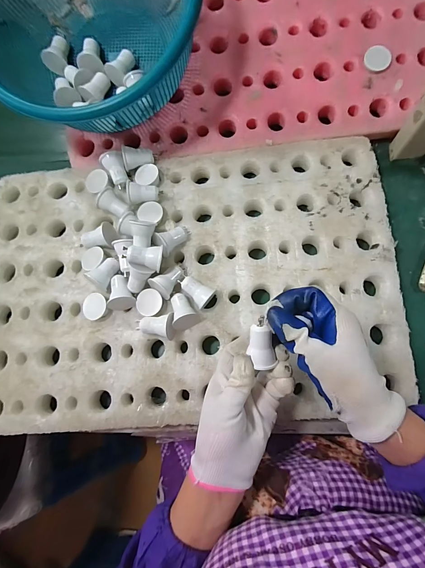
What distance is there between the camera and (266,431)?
0.902 ft

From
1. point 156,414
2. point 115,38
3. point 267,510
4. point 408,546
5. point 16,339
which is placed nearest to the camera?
point 408,546

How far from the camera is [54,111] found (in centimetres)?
35.7

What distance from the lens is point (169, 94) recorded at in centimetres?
41.2

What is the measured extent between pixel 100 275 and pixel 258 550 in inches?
12.92

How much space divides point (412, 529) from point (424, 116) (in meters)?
0.427

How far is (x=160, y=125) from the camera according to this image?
1.427ft

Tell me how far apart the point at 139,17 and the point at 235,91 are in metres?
0.182

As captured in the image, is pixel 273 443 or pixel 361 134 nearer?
pixel 273 443

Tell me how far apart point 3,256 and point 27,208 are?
75 mm

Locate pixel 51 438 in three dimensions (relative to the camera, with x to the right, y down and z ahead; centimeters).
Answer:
(-35.6, 34.7, 63.8)

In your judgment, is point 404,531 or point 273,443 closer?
point 404,531

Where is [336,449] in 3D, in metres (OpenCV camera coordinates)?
(0.155, 0.207, 0.338)

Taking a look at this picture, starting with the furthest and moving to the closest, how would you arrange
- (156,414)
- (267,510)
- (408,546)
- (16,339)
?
(16,339) > (156,414) > (267,510) > (408,546)

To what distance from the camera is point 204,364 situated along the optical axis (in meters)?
0.356

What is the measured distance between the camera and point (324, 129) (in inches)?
16.16

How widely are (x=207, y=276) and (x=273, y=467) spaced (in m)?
0.240

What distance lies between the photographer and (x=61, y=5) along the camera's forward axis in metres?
0.450

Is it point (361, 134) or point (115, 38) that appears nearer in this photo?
point (361, 134)

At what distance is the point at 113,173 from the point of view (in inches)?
16.47

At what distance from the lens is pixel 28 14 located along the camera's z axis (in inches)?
16.96

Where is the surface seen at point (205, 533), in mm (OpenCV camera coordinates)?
(-5, 233, 254)

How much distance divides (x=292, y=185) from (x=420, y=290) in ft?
0.737
